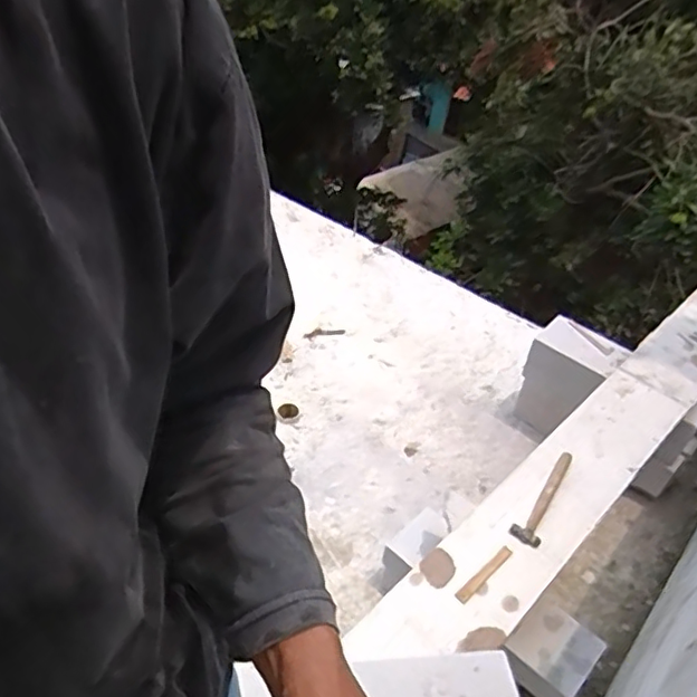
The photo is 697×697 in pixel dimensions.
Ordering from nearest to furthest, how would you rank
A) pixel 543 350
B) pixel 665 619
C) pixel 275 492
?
pixel 275 492, pixel 665 619, pixel 543 350

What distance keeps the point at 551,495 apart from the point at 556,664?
40.8 cm

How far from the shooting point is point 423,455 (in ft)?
7.717

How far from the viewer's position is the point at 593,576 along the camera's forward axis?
2018mm

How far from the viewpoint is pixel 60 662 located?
28.3 cm

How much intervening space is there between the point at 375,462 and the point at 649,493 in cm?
94.1

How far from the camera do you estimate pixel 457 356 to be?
8.997 feet

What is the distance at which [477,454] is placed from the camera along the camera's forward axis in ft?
7.818

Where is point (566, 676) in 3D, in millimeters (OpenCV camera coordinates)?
(535, 804, 1583)

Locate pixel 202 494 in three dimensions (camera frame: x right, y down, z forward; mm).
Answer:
(-81, 82, 358)

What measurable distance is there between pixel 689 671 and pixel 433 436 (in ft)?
4.598

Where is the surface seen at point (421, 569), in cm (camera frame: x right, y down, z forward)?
(17.1, 51.6, 150.4)

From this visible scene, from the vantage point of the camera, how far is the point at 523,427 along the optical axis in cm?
248.2

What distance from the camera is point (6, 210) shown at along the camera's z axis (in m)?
0.192

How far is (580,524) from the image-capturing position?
1616 mm

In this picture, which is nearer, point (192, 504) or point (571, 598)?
point (192, 504)

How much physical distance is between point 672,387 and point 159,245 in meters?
2.107

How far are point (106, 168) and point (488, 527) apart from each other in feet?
5.040

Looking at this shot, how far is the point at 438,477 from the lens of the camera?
7.489ft

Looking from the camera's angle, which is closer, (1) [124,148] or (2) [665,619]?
(1) [124,148]

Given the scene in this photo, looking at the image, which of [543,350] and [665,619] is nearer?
[665,619]

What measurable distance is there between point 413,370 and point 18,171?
2.511m

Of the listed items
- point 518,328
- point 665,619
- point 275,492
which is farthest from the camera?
point 518,328
